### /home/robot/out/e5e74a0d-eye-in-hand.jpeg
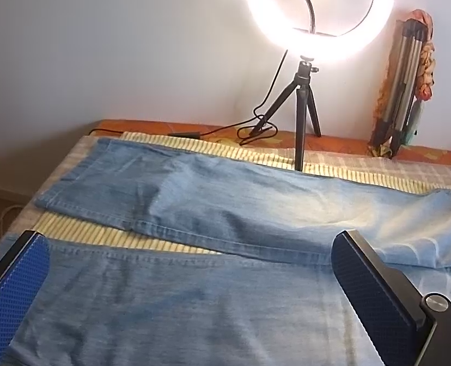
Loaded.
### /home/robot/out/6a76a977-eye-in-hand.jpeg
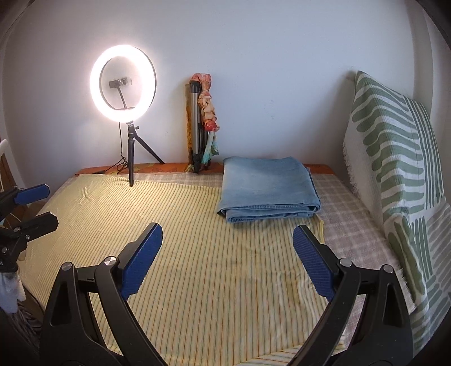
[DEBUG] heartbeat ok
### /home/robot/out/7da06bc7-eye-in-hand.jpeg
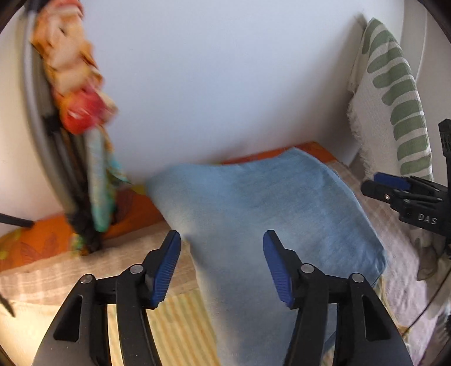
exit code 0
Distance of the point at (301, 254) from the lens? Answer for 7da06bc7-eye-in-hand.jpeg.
15.3 centimeters
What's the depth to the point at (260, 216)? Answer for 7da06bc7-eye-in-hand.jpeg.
18.2 centimeters
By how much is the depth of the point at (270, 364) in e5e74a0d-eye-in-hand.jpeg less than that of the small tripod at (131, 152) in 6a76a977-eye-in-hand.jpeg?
20.9 centimeters
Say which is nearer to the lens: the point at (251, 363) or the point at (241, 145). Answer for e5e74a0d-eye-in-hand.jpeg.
the point at (251, 363)
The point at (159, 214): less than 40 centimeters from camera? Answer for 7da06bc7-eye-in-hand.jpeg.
yes
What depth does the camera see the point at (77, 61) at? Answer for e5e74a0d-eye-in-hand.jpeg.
65.4 centimeters
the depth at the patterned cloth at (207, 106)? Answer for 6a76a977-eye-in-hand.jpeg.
48.6 centimeters
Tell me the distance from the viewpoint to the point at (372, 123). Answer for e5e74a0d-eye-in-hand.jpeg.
69.3 centimeters
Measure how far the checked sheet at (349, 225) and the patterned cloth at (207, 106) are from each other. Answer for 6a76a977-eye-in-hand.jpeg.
53.7 centimeters
